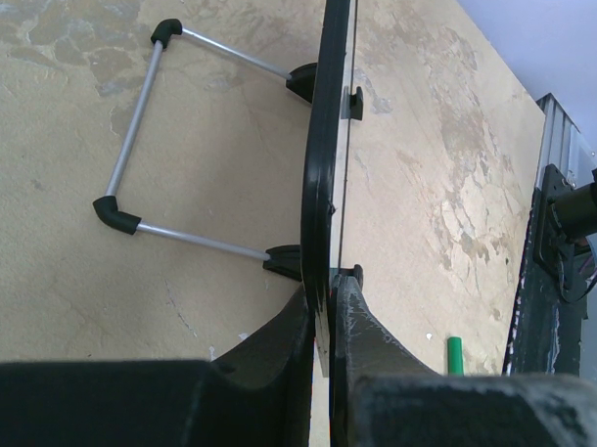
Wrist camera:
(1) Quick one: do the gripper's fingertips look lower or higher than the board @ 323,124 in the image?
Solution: lower
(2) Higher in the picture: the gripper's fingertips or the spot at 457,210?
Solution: the spot at 457,210
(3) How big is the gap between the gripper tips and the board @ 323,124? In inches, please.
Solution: 3 inches
